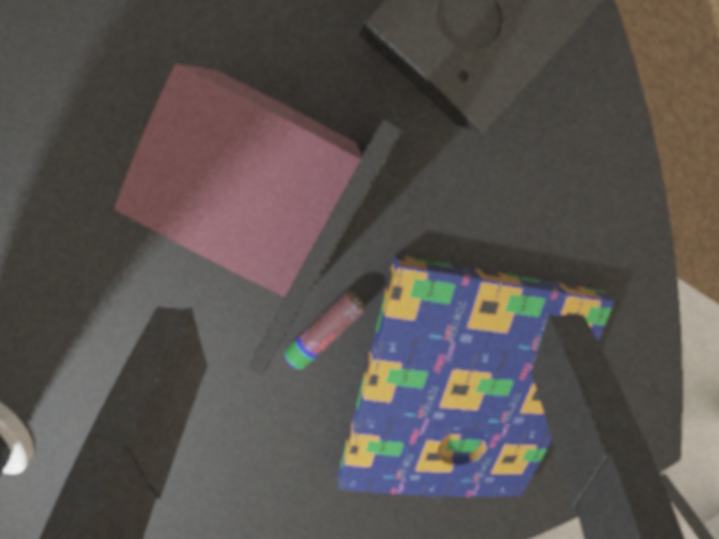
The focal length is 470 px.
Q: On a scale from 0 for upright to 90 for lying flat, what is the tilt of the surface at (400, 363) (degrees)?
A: 90
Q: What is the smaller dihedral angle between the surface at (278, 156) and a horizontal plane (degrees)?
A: 0
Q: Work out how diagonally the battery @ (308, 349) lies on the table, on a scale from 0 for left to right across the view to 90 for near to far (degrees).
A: 46
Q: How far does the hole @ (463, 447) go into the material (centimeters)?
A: 1
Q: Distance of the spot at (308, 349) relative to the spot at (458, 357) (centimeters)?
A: 11
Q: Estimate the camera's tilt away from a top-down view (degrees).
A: 22
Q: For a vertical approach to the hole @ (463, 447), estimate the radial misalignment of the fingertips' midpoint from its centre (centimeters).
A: 23
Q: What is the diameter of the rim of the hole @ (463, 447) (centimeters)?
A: 4
